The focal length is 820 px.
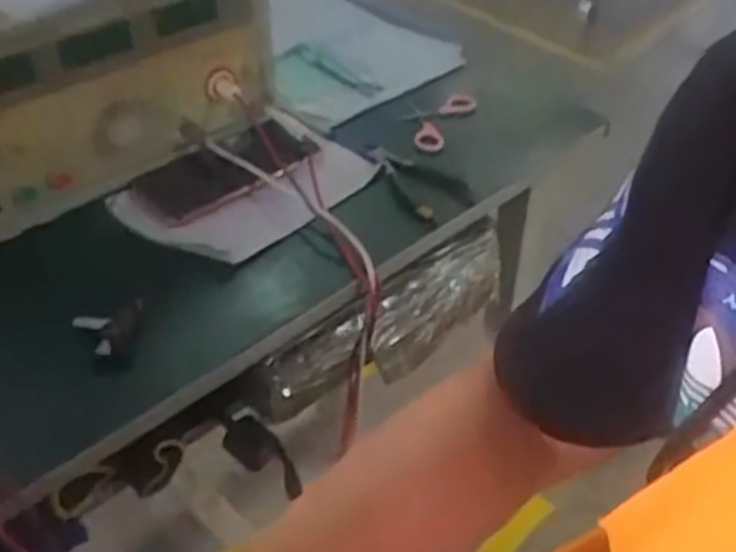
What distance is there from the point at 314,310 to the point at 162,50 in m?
0.288

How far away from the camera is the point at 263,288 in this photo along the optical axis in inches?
26.01

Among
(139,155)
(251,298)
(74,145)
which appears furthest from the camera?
(139,155)

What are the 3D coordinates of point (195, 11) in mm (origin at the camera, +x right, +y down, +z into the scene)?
(-174, -267, 839)

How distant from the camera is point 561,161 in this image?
2.924ft

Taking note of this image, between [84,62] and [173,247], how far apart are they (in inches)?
8.11

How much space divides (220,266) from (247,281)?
2.6 centimetres

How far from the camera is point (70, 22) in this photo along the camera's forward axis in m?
0.703

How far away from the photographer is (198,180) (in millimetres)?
787

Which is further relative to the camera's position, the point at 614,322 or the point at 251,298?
the point at 251,298

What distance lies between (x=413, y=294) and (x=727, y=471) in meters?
0.602

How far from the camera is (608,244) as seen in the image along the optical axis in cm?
31.4

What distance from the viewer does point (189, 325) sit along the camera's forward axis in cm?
64.2

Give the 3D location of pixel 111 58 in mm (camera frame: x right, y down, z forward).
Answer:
(-233, -197, 757)

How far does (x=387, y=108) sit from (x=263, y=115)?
0.135 meters

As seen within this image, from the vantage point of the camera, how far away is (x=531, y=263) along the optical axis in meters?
0.958

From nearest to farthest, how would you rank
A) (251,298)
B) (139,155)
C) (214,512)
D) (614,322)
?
(614,322) < (251,298) < (139,155) < (214,512)

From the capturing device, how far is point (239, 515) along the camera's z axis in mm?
1259

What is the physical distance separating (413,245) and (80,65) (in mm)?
344

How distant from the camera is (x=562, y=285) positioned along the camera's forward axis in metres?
0.344

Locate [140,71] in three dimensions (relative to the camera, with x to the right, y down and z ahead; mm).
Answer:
(-207, -187, 761)

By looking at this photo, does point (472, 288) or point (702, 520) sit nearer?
point (702, 520)

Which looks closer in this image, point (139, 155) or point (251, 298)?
point (251, 298)
